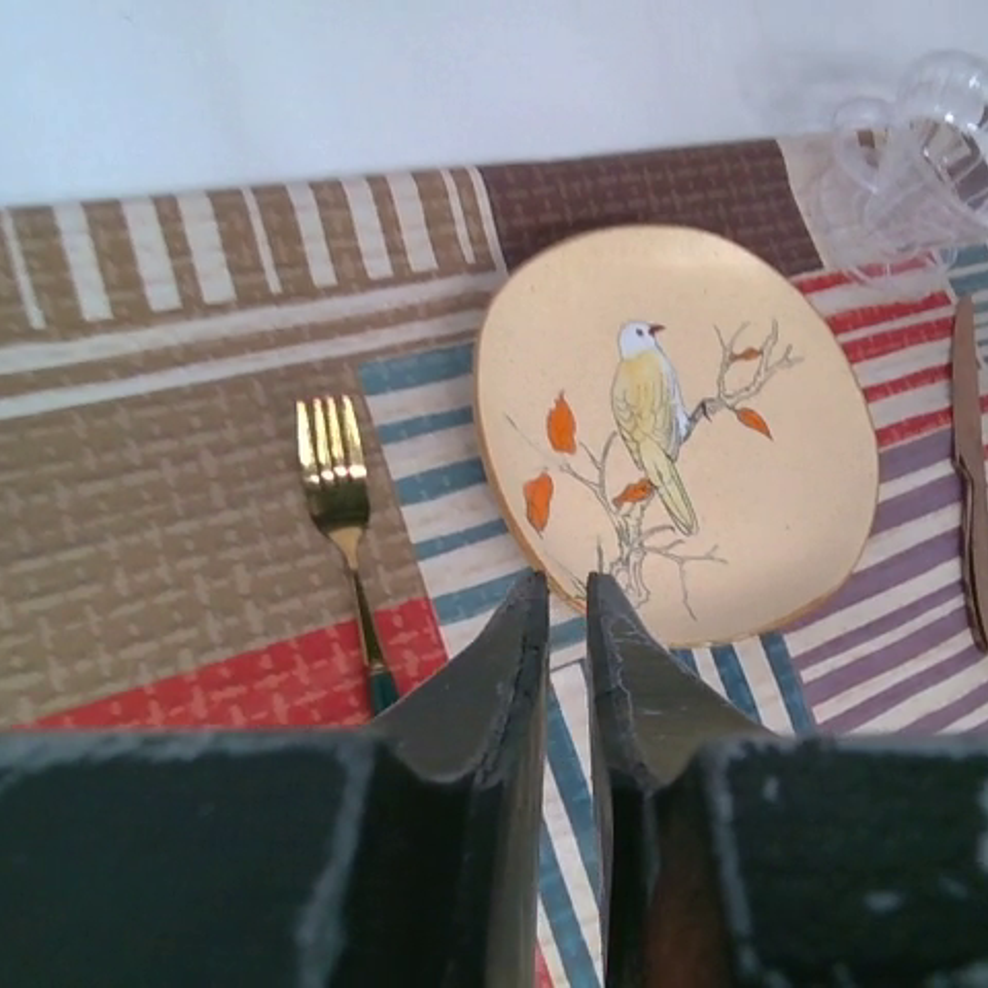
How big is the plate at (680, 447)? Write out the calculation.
True size ≈ 19.5 cm
Edges: (607, 231), (742, 637)
Size in pixels = sqrt((742 - 607)^2 + (637 - 231)^2) = 428 px
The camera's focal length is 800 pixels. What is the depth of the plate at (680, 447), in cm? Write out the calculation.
Distance from the camera = focal length * true size / size in pixels = 800 * 19.5 / 428 = 36.4 cm
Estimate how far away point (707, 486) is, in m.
0.374
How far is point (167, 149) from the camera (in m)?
0.337
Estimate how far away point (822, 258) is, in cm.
44.9
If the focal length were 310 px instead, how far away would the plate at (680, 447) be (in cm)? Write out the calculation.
Distance from the camera = focal length * true size / size in pixels = 310 * 19.5 / 428 = 14.1 cm
